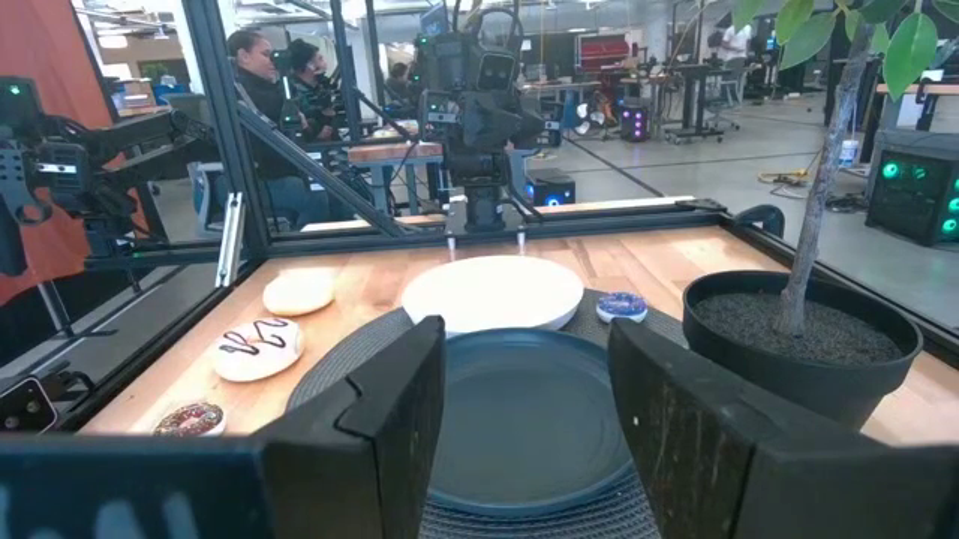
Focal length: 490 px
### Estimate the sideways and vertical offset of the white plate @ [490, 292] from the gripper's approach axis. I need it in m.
Right 0.002 meters and down 0.162 meters

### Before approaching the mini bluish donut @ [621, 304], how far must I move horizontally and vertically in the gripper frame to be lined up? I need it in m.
Right 0.134 meters and down 0.152 meters

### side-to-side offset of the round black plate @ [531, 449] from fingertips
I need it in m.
Right 0.024 meters

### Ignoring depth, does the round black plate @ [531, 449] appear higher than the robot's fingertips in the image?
No

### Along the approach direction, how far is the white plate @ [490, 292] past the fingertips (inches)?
16.2 inches

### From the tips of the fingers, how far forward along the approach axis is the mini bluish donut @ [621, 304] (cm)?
35.8 centimeters

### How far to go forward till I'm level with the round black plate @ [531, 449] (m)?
0.166 meters

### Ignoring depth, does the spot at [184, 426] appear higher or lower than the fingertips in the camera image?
Lower

